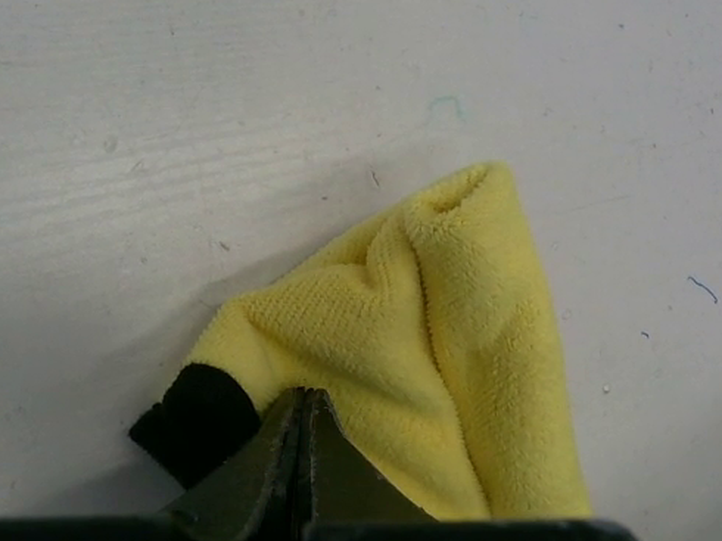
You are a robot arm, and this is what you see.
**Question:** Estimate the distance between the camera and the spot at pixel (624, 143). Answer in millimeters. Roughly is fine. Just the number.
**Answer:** 229

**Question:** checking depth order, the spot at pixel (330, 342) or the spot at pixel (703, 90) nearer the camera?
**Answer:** spot at pixel (330, 342)

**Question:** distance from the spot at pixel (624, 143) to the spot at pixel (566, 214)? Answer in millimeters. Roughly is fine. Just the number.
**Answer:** 44

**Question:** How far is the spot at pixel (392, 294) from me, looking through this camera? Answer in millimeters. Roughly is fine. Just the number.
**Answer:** 140

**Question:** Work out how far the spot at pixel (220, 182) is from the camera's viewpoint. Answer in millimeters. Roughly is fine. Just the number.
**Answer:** 146

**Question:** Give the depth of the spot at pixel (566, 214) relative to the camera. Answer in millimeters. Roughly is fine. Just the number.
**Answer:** 211

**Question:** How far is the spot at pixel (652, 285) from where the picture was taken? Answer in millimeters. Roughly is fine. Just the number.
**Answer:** 235

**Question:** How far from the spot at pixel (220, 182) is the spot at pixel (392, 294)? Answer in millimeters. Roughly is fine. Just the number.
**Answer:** 52

